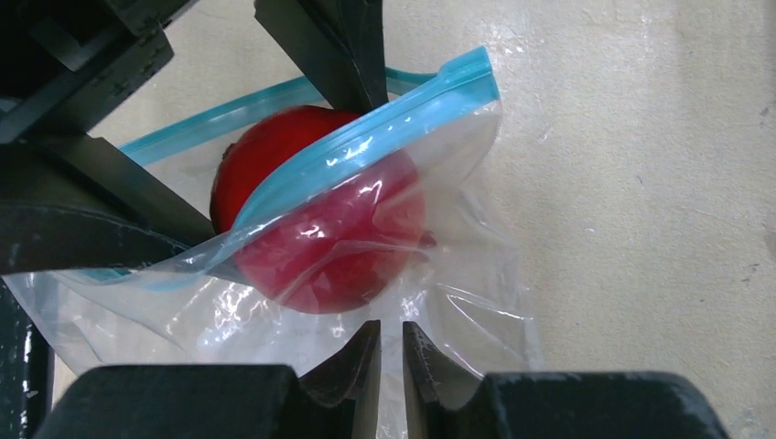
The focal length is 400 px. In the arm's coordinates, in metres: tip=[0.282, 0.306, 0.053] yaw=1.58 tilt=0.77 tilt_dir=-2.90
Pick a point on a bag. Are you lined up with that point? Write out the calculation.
Bag: at (459, 253)
Where the gripper would land if lowered straight down: (411, 298)
Gap right in the picture ≈ 0.024 m
Gap up in the picture ≈ 0.023 m
Picture right, in the arm's axes = (cos(yaw), sin(yaw)) = (cos(1.58), sin(1.58)) = (-0.009, 1.000)
Picture up, in the arm's axes = (-sin(yaw), cos(yaw)) = (-1.000, -0.009)
Move = gap right * picture right + gap up * picture up = 0.024 * (-0.009, 1.000) + 0.023 * (-1.000, -0.009) = (-0.023, 0.024) m
New position = tip + move = (0.282, 0.306) + (-0.023, 0.024) = (0.259, 0.330) m
Length of the move = sqrt((-0.023)^2 + 0.024^2) = 0.033 m
Lined up (within 0.02 m)? 0.033 >= 0.02, so no
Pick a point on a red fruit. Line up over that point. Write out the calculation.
Red fruit: at (324, 260)
Where the gripper would land if lowered straight down: (411, 298)
Gap right in the picture ≈ -0.013 m
Gap up in the picture ≈ 0.025 m
Picture right, in the arm's axes = (cos(yaw), sin(yaw)) = (cos(1.58), sin(1.58)) = (-0.009, 1.000)
Picture up, in the arm's axes = (-sin(yaw), cos(yaw)) = (-1.000, -0.009)
Move = gap right * picture right + gap up * picture up = -0.013 * (-0.009, 1.000) + 0.025 * (-1.000, -0.009) = (-0.025, -0.013) m
New position = tip + move = (0.282, 0.306) + (-0.025, -0.013) = (0.257, 0.293) m
Length of the move = sqrt((-0.025)^2 + (-0.013)^2) = 0.028 m
Lined up already (within 0.02 m)? 0.028 >= 0.02, so no
